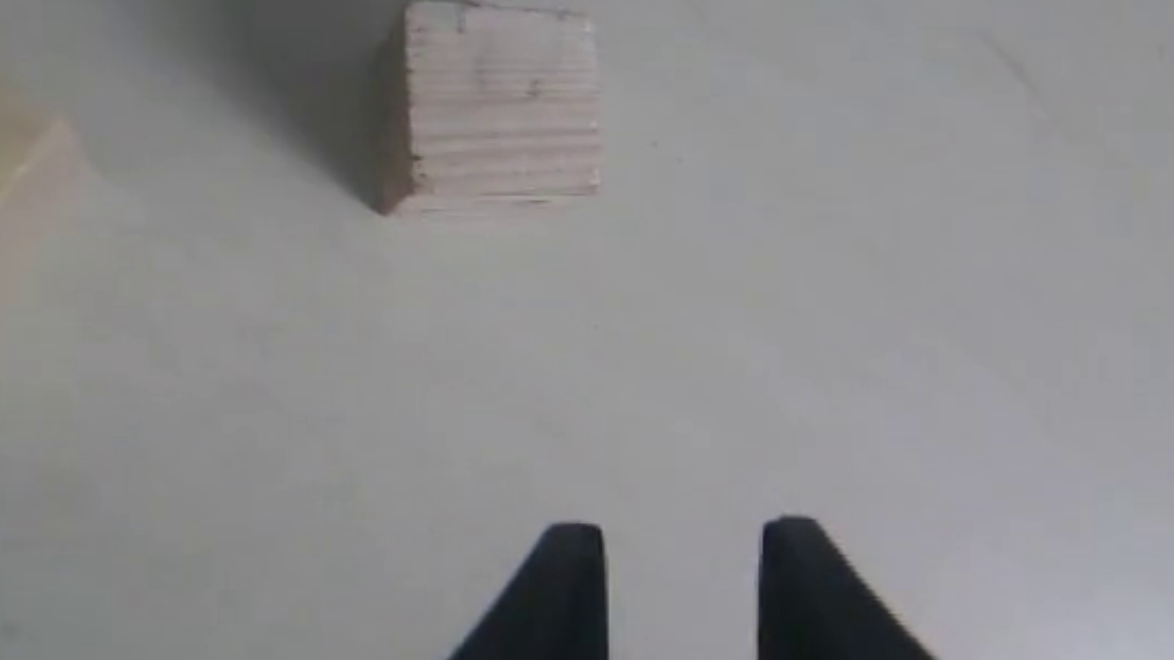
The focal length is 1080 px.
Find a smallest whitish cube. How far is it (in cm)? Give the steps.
Position in the image: (491, 89)
Edges: (490, 7), (490, 205)
Apparent size = 205 - 7 = 198 px
True size ≈ 5.1 cm
Distance from the camera = focal length · true size / apparent size = 1080 · 5.1 / 198 = 27.8 cm
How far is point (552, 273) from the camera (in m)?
0.338
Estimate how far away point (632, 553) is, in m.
0.343
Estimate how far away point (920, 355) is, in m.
0.389
